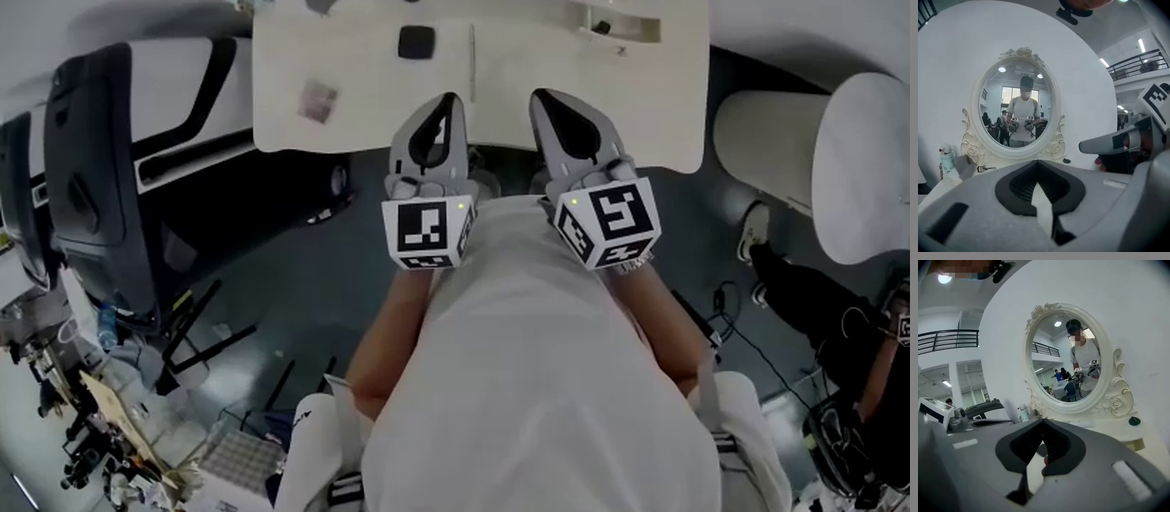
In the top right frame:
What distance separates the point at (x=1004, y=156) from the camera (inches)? I'd say 14.2in.
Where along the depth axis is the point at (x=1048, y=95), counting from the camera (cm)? It's 49.8cm away.
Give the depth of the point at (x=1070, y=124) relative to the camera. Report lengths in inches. 23.0in from the camera.
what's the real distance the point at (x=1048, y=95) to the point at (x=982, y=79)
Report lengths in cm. Just about 42.2cm.
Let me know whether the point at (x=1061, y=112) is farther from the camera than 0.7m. No.
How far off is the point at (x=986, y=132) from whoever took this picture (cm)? I'd estimate 34.6cm.
